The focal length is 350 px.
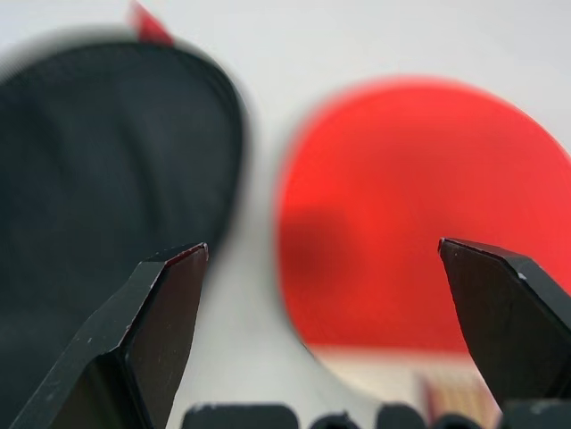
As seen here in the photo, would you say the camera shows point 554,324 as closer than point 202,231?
Yes

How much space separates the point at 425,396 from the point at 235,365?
0.08m

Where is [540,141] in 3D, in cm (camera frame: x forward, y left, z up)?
(19.6, -14.6, 4.1)

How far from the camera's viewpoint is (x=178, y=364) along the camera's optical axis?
0.08m

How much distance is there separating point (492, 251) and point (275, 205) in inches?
4.38

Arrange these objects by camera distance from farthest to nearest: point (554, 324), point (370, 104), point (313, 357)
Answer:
point (370, 104) > point (313, 357) > point (554, 324)

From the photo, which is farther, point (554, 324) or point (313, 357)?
point (313, 357)

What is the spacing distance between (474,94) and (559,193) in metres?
0.07

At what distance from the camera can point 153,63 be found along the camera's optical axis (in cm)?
21.0

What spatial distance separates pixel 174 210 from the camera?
178mm

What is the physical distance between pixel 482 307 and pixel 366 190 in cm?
10.4

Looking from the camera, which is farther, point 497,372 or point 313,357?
point 313,357

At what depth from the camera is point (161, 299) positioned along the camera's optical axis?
0.230ft

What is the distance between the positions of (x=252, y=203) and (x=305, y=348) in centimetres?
7.4

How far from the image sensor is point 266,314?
0.529 ft

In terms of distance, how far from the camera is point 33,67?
8.29 inches

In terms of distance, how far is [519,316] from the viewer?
0.07m

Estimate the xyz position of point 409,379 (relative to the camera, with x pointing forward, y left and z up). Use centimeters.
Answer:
(14.7, -5.4, -6.9)

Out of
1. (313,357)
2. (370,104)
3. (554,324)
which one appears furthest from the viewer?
(370,104)

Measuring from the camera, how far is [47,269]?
16.7 centimetres

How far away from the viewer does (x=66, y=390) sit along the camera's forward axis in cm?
5.2

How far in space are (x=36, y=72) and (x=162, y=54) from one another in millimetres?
77

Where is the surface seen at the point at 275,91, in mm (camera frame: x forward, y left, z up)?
(204, 3, 71)
